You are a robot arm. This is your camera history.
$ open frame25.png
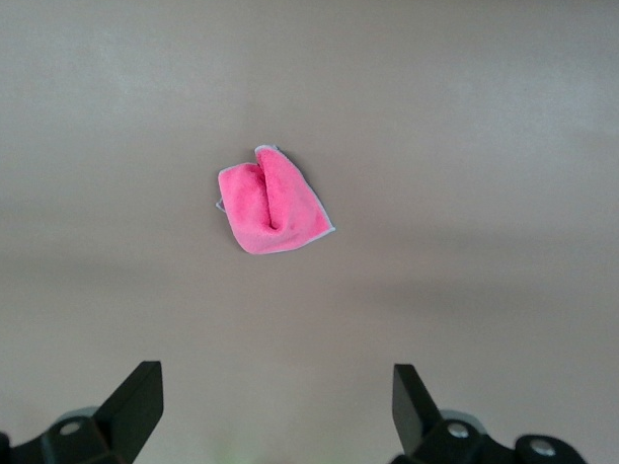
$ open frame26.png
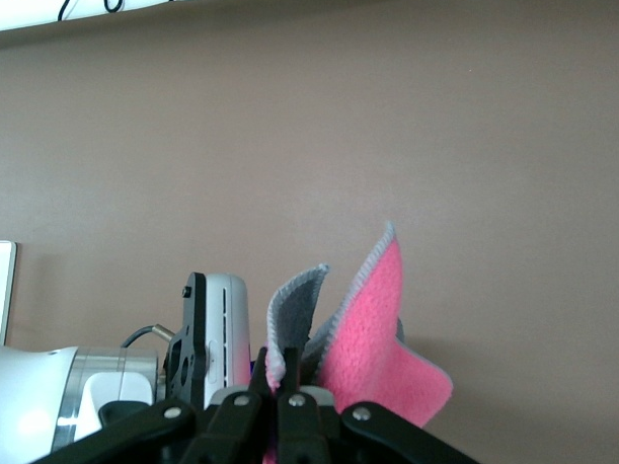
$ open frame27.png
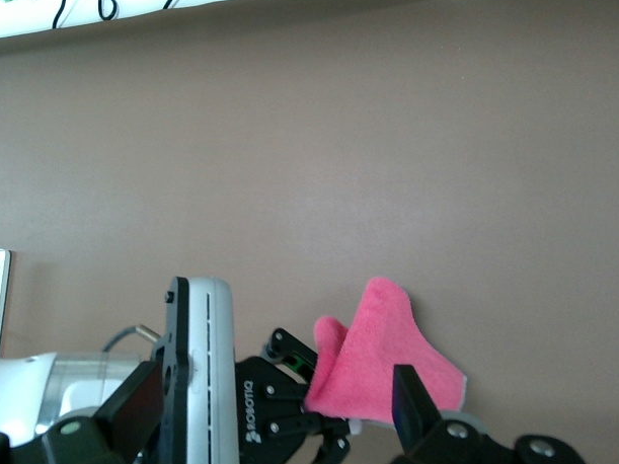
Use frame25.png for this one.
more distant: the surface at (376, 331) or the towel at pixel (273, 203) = the surface at (376, 331)
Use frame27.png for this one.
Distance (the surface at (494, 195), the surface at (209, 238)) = 0.382 m
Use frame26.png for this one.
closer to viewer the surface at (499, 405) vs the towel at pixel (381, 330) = the towel at pixel (381, 330)
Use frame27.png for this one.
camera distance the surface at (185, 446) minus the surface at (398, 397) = 0.060 m
